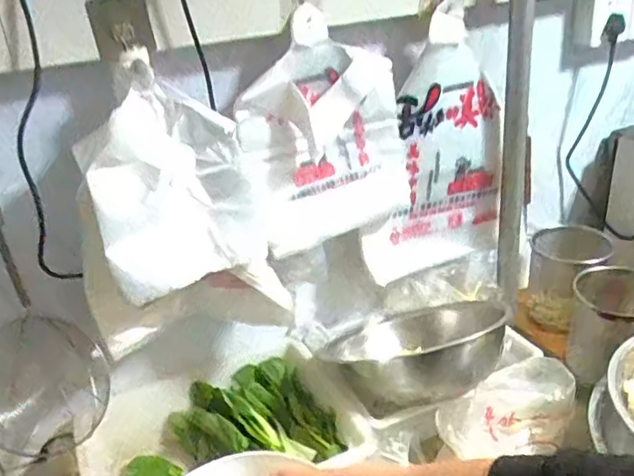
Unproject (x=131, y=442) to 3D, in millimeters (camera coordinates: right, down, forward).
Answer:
(-282, 309, 909)

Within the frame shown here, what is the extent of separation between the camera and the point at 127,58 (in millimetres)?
657

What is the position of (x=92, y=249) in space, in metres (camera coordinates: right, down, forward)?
(-0.253, 0.013, 0.676)

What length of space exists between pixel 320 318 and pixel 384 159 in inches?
13.85

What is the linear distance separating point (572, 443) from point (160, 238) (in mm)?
618

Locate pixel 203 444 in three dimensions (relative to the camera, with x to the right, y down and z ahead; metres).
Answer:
(-0.175, 0.316, 0.918)

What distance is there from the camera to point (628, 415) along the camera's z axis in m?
0.73

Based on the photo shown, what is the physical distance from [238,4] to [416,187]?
1.219 feet

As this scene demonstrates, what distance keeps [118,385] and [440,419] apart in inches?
18.62

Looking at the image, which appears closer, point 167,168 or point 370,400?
point 167,168

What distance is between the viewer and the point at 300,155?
2.548ft

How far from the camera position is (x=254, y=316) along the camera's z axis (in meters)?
0.82

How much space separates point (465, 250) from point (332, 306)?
243mm

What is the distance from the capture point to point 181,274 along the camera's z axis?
0.71 meters

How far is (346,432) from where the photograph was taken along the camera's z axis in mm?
826

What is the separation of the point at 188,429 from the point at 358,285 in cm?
34.5

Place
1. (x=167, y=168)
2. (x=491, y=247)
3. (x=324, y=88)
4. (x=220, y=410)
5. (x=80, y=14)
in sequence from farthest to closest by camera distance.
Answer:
(x=491, y=247) > (x=220, y=410) > (x=324, y=88) > (x=167, y=168) > (x=80, y=14)

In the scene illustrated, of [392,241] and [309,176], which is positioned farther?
[392,241]

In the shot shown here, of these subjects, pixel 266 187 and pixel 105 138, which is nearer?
pixel 105 138

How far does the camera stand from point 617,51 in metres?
1.00

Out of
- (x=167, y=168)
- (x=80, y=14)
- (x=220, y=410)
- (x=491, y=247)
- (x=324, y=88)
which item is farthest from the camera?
(x=491, y=247)

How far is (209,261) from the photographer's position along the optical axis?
2.405 ft

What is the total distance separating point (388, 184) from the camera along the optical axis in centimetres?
86.4
